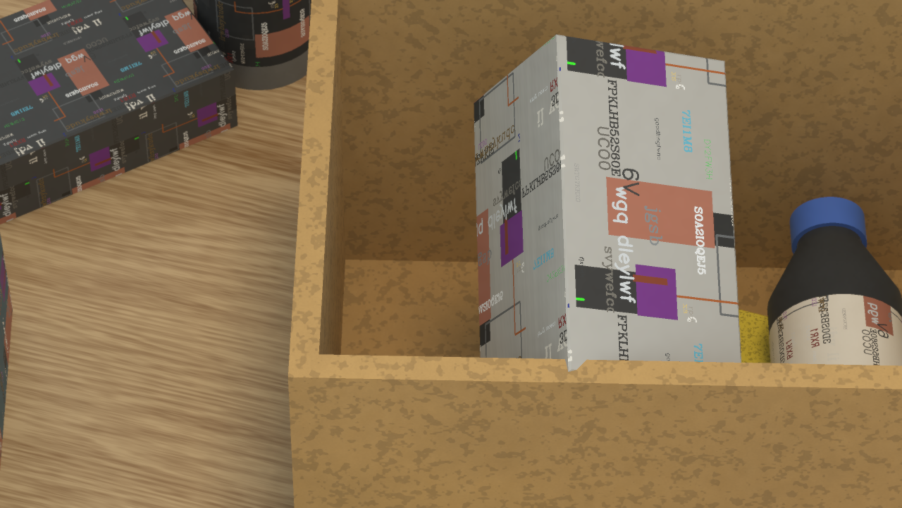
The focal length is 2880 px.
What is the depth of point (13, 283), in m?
1.202
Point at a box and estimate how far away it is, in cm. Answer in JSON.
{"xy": [606, 208], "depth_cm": 98.7}
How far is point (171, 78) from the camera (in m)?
1.227
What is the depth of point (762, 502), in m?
1.011
